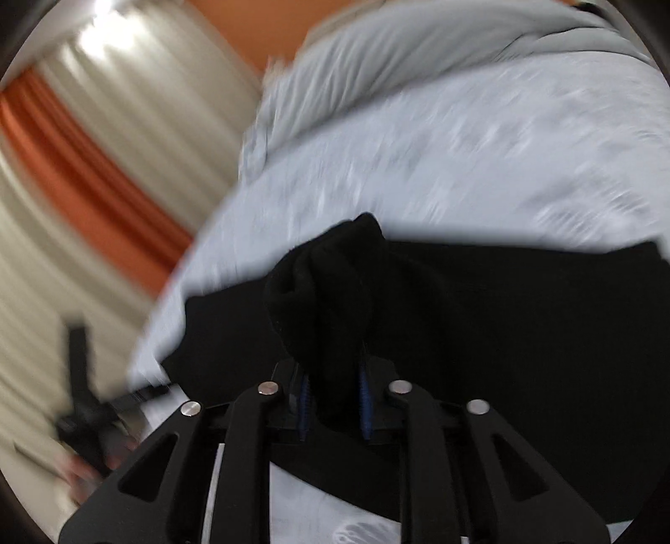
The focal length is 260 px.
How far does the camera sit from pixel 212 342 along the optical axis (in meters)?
0.33

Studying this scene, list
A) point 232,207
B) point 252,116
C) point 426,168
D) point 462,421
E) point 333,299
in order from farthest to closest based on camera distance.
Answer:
point 252,116
point 232,207
point 426,168
point 333,299
point 462,421

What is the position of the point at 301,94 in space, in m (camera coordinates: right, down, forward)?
(-0.103, -0.570, 0.681)

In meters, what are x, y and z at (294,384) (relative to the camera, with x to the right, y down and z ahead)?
(-0.014, 0.041, 0.087)

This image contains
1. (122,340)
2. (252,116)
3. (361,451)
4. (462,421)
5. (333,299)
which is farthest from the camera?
(252,116)

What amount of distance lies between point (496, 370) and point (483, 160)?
24.8 centimetres

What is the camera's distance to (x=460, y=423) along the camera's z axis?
6.4cm

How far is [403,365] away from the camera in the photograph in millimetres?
155

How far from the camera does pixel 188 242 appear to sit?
1302 mm

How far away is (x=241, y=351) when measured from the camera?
281 mm

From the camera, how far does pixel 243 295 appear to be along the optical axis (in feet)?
1.15

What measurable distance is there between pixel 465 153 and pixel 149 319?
1.44 metres

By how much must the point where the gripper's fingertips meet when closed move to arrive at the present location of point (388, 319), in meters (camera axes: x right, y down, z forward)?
(0.038, -0.003, 0.049)

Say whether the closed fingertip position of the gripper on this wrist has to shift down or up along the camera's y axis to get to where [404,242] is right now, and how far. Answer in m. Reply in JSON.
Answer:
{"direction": "up", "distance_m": 0.066}

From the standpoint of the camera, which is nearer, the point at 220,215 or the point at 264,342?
the point at 264,342

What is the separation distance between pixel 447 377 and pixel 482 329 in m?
0.04

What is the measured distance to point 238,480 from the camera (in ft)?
0.14

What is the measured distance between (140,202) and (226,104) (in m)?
1.00

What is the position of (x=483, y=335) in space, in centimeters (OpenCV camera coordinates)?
(9.9, 4.2, 14.6)

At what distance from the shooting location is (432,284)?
18.3 cm

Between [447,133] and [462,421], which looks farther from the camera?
[447,133]

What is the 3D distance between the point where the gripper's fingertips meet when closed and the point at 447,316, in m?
0.09

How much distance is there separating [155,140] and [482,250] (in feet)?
5.58

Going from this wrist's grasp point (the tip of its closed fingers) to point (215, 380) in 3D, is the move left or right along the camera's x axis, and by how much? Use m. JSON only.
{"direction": "left", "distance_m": 0.145}

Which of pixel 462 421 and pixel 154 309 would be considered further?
pixel 154 309

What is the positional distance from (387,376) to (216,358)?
280mm

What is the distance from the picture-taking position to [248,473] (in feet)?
0.15
